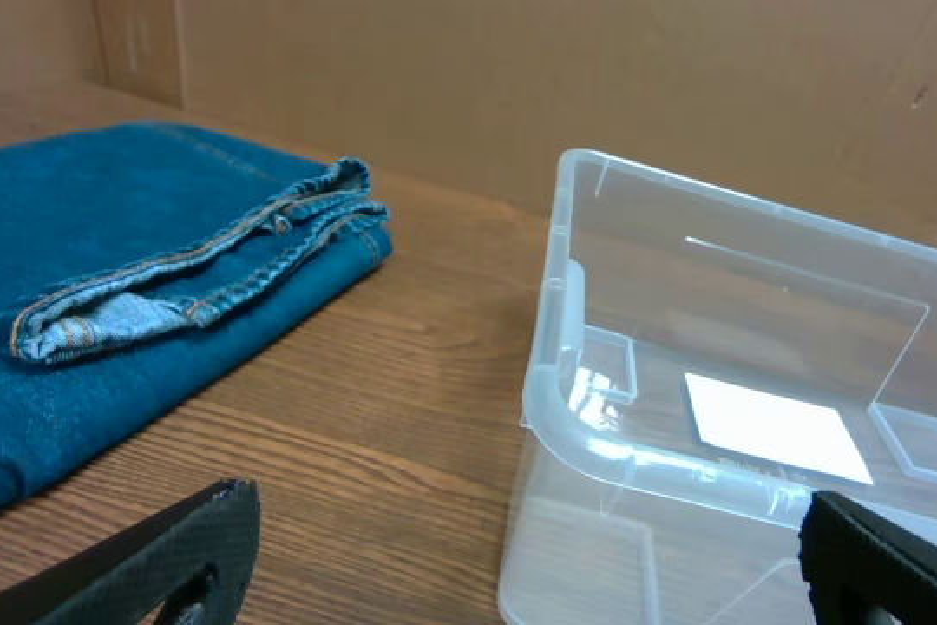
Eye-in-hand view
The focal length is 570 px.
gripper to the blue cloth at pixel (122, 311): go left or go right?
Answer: Left.
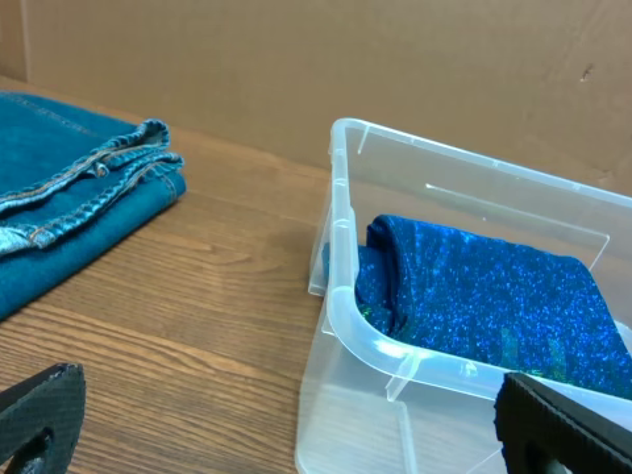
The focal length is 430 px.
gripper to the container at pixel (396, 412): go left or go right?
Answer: Right.
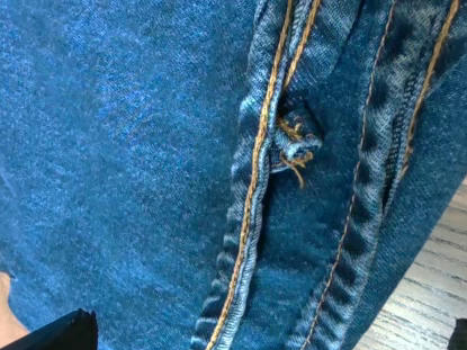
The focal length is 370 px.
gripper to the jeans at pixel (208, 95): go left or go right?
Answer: Left.
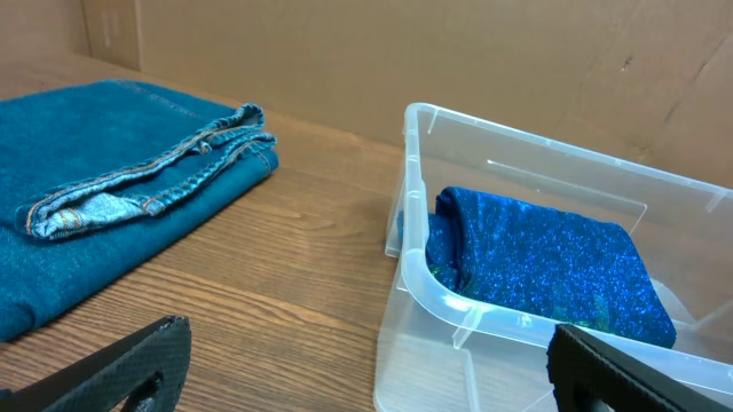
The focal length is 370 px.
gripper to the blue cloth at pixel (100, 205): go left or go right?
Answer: Left.
